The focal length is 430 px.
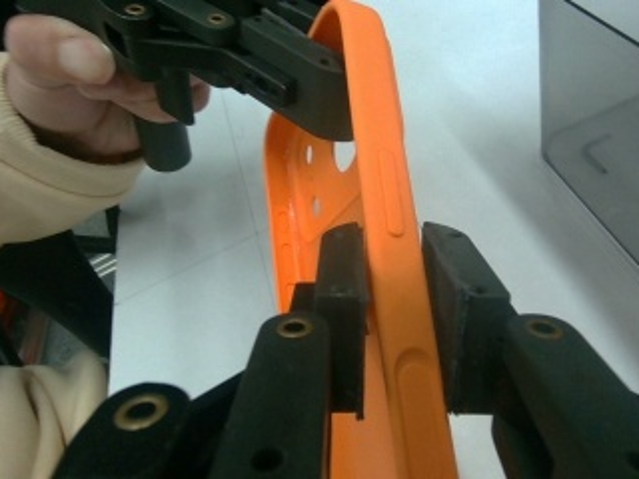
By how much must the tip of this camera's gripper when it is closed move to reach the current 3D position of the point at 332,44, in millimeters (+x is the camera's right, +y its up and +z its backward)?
(-13, 70, -24)

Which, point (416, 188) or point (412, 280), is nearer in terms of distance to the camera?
point (412, 280)

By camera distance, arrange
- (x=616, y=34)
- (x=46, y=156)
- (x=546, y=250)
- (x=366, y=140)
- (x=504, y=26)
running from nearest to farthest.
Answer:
(x=366, y=140)
(x=616, y=34)
(x=546, y=250)
(x=46, y=156)
(x=504, y=26)

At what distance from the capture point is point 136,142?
238 mm

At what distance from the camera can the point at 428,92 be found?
29.6cm

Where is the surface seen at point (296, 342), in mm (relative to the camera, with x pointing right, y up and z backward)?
(-3, -16, -67)

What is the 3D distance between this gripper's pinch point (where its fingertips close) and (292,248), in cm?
10.1

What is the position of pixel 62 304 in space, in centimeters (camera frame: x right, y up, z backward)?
(-27.0, -6.9, -47.6)

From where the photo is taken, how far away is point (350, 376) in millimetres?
75

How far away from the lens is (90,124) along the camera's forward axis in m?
0.219

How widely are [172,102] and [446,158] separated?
162 millimetres

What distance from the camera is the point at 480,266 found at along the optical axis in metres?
0.080

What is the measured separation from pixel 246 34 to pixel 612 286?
0.179 metres

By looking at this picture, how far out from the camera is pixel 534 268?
19.9 cm

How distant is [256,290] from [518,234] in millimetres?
148

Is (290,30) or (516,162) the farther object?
(516,162)

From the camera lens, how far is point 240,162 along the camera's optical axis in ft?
1.080

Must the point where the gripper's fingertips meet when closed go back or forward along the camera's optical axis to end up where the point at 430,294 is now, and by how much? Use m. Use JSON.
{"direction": "back", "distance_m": 0.026}

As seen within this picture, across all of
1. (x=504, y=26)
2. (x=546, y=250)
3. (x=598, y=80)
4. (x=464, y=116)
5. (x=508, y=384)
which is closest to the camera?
(x=508, y=384)

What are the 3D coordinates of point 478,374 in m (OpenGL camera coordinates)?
(0.028, -0.024, -0.074)

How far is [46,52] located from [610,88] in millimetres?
199

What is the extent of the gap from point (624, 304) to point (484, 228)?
0.236 ft

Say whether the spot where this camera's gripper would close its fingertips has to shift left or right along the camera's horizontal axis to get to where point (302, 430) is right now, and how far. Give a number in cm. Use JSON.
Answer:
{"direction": "left", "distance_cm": 1.9}

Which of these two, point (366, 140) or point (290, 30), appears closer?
point (366, 140)

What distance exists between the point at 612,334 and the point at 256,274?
0.185 metres

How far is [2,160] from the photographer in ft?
0.757

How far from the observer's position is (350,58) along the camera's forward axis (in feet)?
0.344
